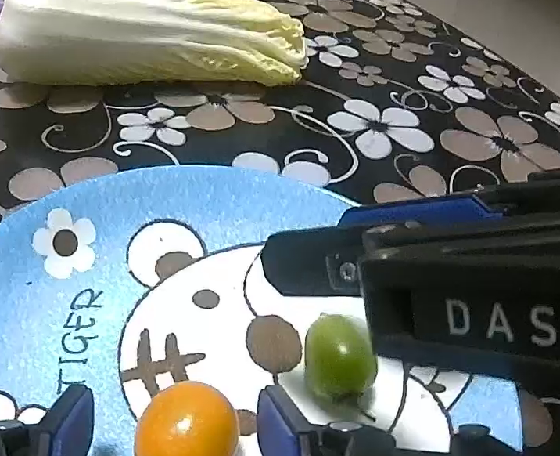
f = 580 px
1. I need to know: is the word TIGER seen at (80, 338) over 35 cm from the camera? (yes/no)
No.
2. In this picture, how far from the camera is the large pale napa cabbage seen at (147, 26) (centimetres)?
33 cm.
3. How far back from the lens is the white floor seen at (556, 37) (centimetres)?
237 cm.
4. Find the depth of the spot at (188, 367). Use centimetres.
21 cm.
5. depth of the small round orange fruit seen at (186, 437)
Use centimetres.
16 cm.
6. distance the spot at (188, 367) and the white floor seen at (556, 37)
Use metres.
2.70 m.
